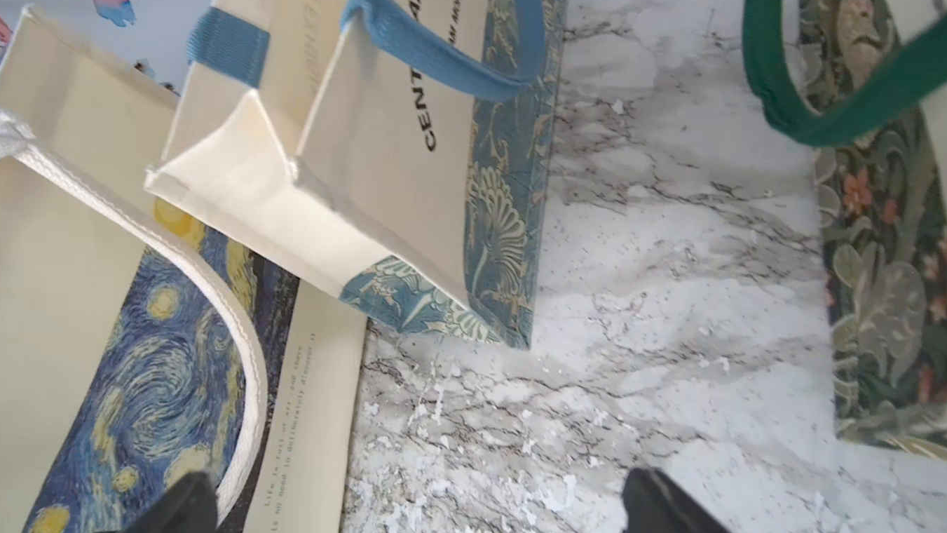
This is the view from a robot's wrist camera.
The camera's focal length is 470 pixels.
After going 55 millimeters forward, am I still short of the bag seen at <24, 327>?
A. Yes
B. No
A.
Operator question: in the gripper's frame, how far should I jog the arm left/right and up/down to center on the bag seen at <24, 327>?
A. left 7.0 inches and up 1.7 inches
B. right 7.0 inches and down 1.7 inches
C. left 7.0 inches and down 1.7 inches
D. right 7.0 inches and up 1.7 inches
C.
